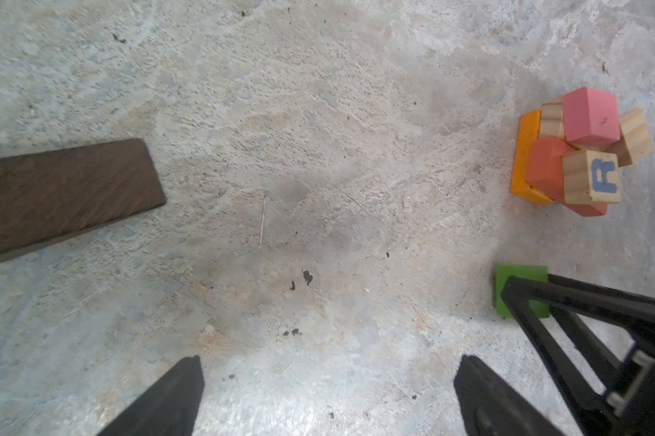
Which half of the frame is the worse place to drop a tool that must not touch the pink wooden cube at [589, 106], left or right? right
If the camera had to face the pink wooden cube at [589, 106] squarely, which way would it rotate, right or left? right
